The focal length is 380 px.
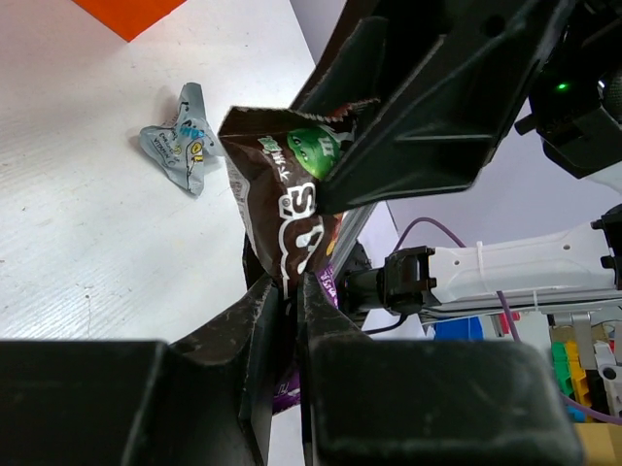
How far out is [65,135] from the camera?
285mm

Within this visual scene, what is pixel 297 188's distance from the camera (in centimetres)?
11.8

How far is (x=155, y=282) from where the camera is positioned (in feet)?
1.077

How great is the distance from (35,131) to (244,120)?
235mm

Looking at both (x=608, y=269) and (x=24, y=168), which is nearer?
(x=24, y=168)

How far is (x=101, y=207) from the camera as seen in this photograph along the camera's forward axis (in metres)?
0.299

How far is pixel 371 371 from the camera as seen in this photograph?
0.033m

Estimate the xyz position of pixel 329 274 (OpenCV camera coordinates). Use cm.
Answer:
(1.0, 1.5, 15.2)

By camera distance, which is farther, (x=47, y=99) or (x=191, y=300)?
(x=191, y=300)

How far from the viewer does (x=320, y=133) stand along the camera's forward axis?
127 mm

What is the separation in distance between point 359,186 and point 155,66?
32.6cm

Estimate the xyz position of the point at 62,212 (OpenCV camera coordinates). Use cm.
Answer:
(-17.4, -1.8, 27.4)

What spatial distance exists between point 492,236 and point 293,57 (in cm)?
51.7

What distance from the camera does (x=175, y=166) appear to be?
358mm

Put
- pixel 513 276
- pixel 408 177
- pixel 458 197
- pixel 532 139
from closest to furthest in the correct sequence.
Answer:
pixel 408 177
pixel 513 276
pixel 532 139
pixel 458 197

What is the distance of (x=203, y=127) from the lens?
393mm

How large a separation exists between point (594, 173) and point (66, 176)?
1.242 ft

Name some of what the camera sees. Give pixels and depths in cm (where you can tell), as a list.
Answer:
- purple packet (330, 283)
- dark brown candy packet (282, 194): 11.5 cm
